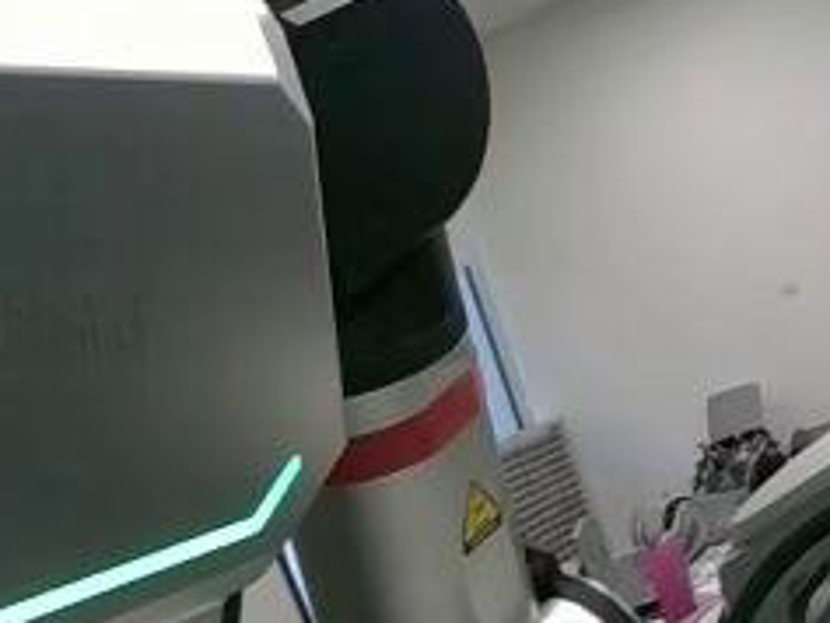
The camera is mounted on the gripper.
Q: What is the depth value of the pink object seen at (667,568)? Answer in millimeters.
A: 2561
